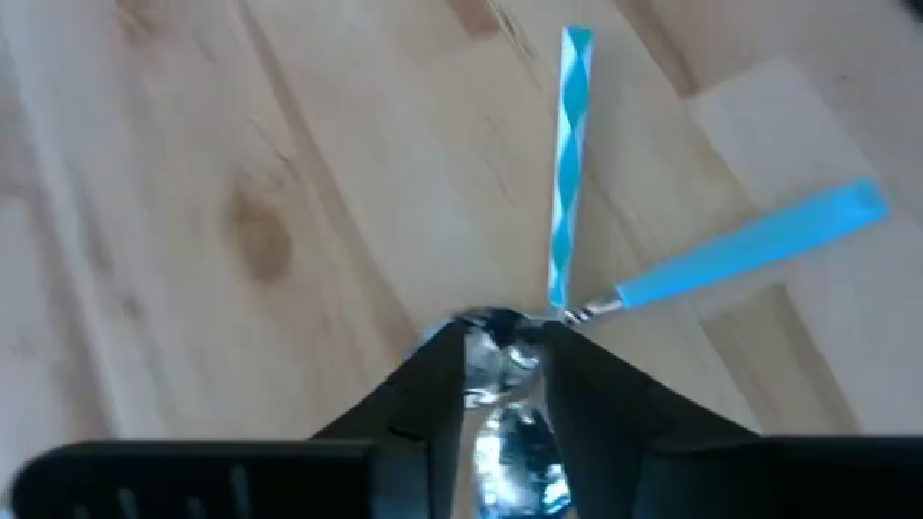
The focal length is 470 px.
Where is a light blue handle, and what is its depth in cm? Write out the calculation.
Pixel: (828, 215)
Edge pixels: (622, 300), (881, 194)
Apparent size = √((881 - 622)² + (300 - 194)²) = 280 px
Real size ≈ 8.7 cm
Depth = focal length × real size / apparent size = 470 × 8.7 / 280 = 14.6 cm
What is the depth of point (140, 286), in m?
0.150
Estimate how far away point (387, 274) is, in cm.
14.7
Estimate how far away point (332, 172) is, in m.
0.155
